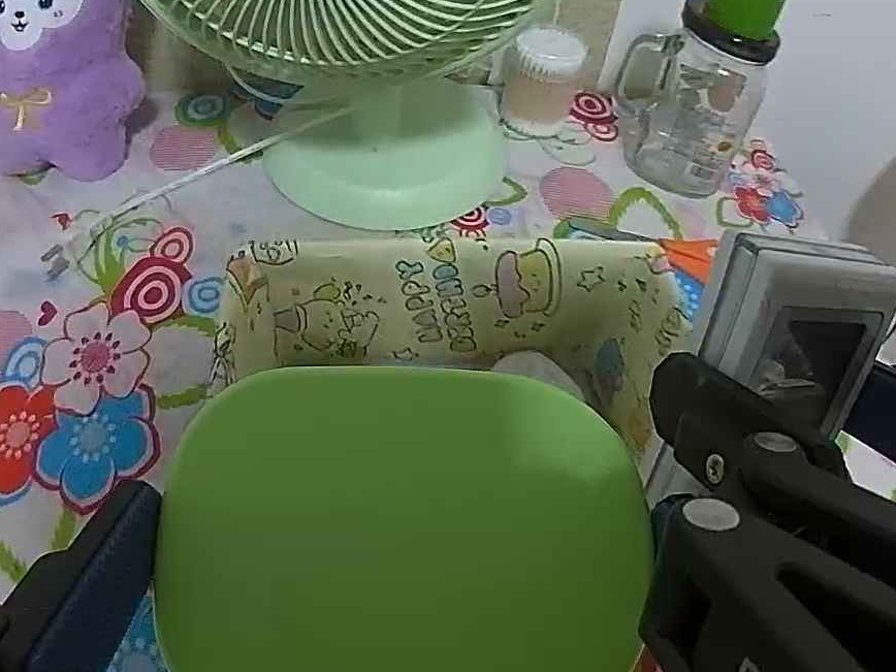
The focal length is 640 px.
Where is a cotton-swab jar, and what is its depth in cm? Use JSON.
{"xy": [541, 75], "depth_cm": 43.6}
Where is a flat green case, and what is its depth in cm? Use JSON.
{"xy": [407, 556], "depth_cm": 10.4}
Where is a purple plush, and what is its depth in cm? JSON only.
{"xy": [51, 34], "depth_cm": 34.7}
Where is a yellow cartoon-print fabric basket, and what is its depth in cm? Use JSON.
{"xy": [448, 297], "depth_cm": 29.3}
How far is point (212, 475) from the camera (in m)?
0.110
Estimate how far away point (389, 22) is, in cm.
25.6
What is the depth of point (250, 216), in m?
0.412
